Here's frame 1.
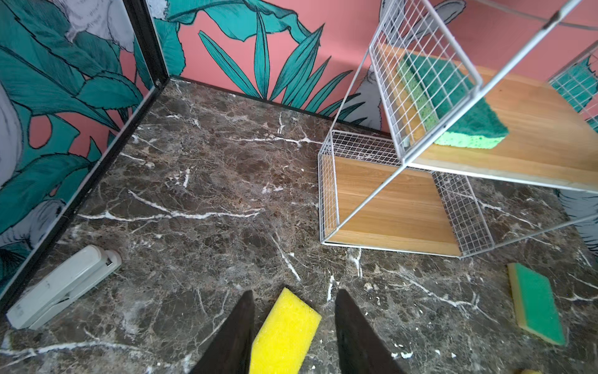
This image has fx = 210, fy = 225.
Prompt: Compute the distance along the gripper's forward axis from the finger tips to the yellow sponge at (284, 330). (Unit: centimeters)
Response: 11.5 centimeters

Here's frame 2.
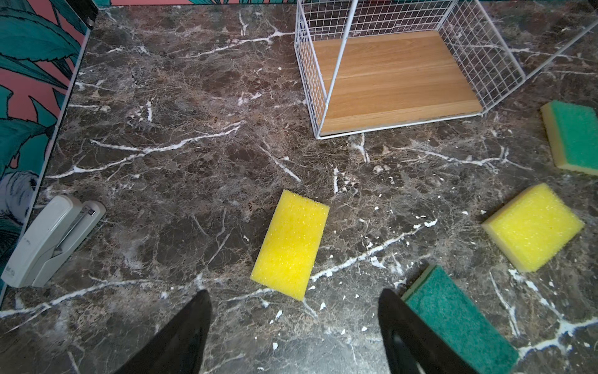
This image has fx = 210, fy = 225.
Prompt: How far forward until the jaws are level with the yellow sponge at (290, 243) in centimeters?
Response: 14.3 centimeters

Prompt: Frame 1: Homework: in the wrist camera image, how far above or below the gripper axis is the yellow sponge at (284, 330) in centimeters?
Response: 22.3 centimeters down

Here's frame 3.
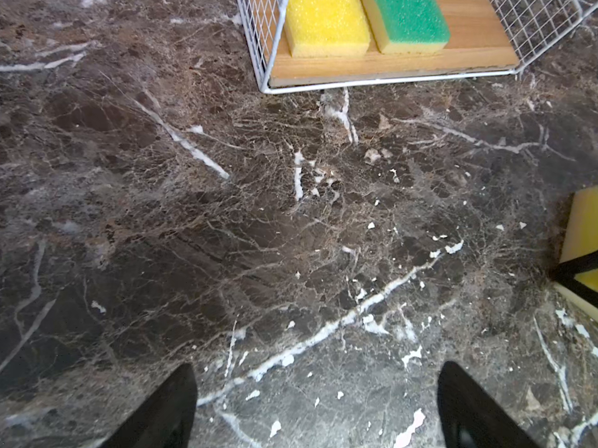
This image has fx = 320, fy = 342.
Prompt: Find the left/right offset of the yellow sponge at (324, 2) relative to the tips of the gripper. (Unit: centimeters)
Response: 1.2 centimeters right

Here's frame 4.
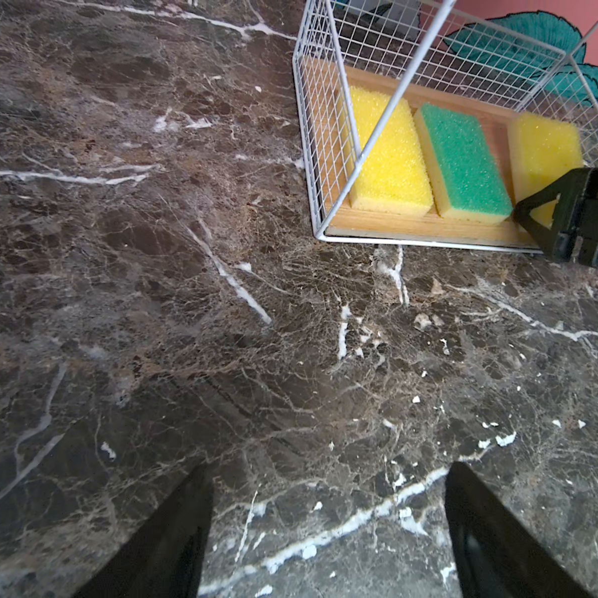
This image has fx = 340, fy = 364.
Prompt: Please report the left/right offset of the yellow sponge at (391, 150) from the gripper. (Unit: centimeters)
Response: 6.1 centimeters right

